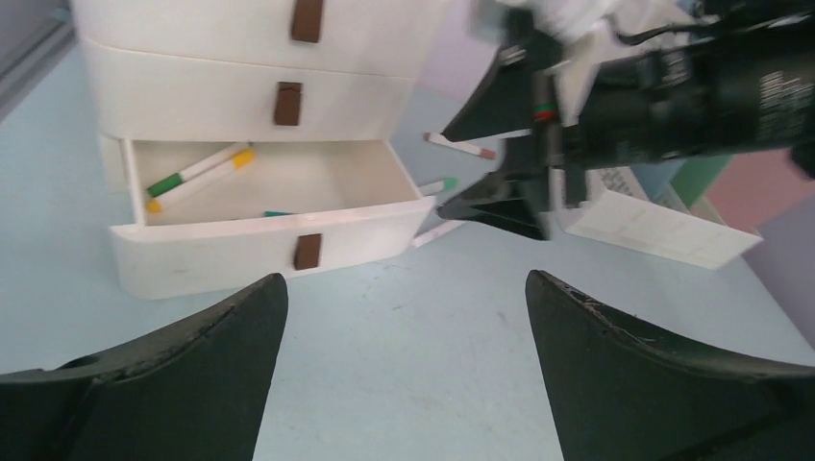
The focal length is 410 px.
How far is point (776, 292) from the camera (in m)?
0.753
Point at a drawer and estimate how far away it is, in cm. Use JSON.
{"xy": [378, 33], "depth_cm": 33.8}
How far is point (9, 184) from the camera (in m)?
0.337
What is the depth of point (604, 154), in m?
0.210
